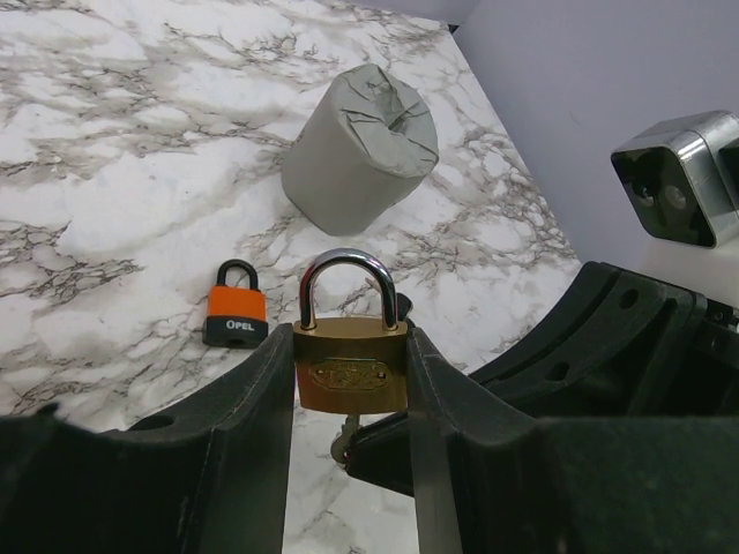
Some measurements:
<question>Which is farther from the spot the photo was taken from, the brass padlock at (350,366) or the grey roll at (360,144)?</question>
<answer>the grey roll</answer>
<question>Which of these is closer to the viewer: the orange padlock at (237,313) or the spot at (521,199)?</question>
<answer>the orange padlock at (237,313)</answer>
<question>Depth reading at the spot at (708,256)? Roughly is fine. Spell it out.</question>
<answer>sixteen centimetres</answer>
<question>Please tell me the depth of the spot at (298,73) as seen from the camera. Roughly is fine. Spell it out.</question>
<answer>fifty centimetres</answer>
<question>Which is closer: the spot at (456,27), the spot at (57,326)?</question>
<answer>the spot at (57,326)</answer>
